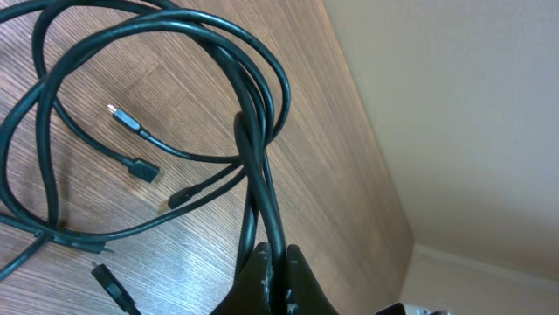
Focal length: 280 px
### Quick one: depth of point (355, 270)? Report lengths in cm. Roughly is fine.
60

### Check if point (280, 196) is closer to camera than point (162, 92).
no

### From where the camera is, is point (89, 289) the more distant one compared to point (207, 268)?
no

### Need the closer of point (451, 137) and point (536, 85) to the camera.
point (536, 85)

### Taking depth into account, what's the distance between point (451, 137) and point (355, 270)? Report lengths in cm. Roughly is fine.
33

